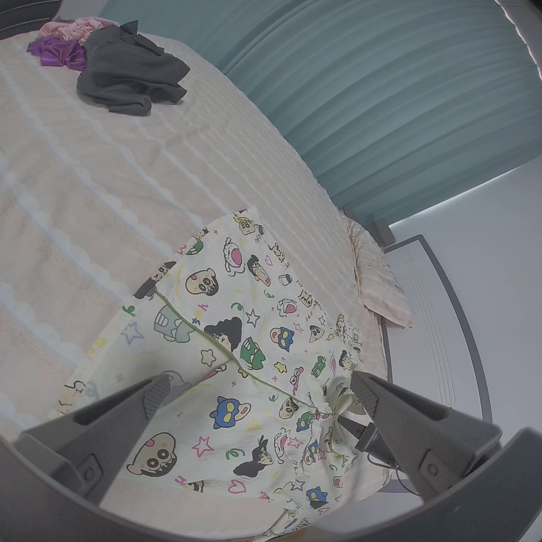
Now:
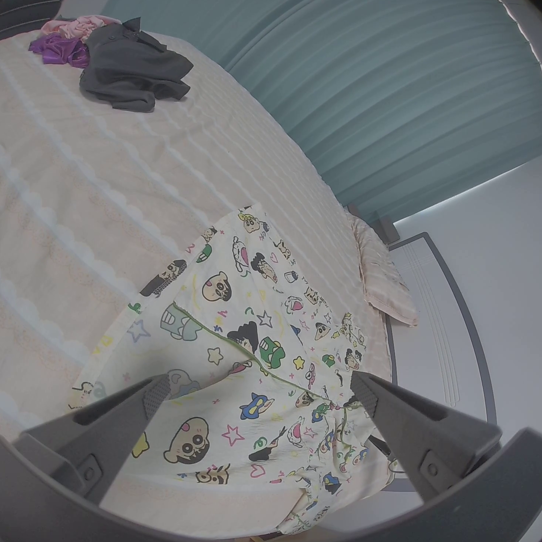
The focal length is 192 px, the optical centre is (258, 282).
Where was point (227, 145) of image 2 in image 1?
[222, 148]
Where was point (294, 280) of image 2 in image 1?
[288, 283]
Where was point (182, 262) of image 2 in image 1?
[173, 263]
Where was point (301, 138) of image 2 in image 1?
[298, 141]
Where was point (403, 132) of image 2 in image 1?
[399, 135]
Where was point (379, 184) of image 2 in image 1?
[375, 186]
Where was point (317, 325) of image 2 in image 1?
[311, 328]
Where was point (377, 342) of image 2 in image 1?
[372, 344]
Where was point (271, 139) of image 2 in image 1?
[267, 142]
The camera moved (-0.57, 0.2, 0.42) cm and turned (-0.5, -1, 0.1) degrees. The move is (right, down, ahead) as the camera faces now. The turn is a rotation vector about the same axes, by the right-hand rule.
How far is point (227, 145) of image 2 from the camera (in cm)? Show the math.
Match in image 1: (222, 148)
Lens distortion: too large to triangulate
Depth by eye ~ 40.3 cm
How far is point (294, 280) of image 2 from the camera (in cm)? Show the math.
Match in image 1: (288, 283)
Lens distortion: small
Without the rotation = (288, 283) rotated by (0.5, 1, -0.1) degrees = (291, 281)
Parallax in x = 291 - 294 = -3 px, too small to triangulate
Depth by eye ~ 38.6 cm
